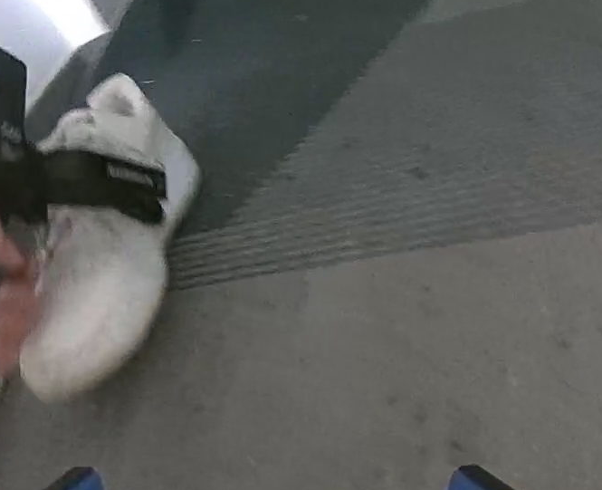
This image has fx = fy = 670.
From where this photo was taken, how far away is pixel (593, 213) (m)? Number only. 0.392
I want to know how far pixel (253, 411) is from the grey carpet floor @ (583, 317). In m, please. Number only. 0.199
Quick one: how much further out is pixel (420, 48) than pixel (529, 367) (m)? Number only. 0.277
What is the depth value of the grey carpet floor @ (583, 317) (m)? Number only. 0.345
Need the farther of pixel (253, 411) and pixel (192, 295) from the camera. pixel (192, 295)
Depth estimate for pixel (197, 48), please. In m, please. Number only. 0.829
